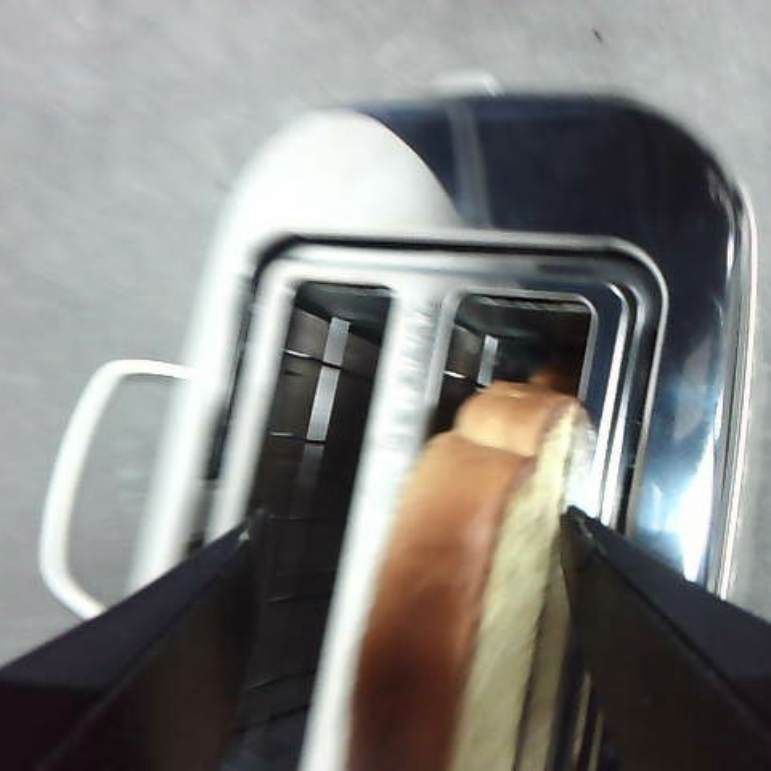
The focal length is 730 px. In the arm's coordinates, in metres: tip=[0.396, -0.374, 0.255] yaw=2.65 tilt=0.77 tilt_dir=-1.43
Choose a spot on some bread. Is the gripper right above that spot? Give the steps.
Bread: pixel (437, 644)
Going straight down, the gripper lands at: (422, 561)
Gap right in the picture ≈ 0.003 m
Gap up in the picture ≈ -0.013 m
Picture right, in the arm's axes = (cos(yaw), sin(yaw)) = (cos(2.65), sin(2.65)) = (-0.882, 0.472)
Picture up, in the arm's axes = (-sin(yaw), cos(yaw)) = (-0.472, -0.882)
Move = gap right × picture right + gap up × picture up = 0.003 × (-0.882, 0.472) + (-0.013) × (-0.472, -0.882) = (0.003, 0.013) m
Goal = tip + move = (0.396, -0.374) + (0.003, 0.013) = (0.399, -0.361) m
Length of the move = √(0.003² + 0.013²) = 0.013 m
Lined up (within 0.02 m)? 0.013 < 0.02, so yes
